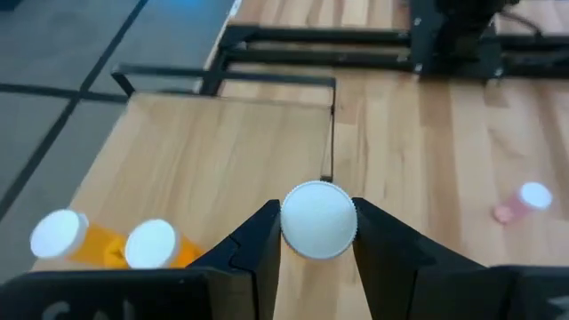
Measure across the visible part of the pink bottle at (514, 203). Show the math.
True size ~ 6.6 cm
Edge pixels: (493, 212), (549, 191)
Size in the image = sqrt((549 - 493)**2 + (212 - 191)**2) = 60 px
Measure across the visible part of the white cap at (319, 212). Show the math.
True size ~ 2.6 cm
Edge pixels: (319, 181), (319, 259)
Size in the image = 259 - 181 = 78 px
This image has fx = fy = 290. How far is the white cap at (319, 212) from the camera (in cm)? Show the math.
Depth = focal length * true size / size in the image = 290 * 2.6 / 78 = 9.7 cm
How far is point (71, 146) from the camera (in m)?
1.542
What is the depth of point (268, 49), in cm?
50.4
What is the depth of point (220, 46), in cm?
49.7
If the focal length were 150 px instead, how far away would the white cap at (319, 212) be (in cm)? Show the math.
Depth = focal length * true size / size in the image = 150 * 2.6 / 78 = 5.0 cm
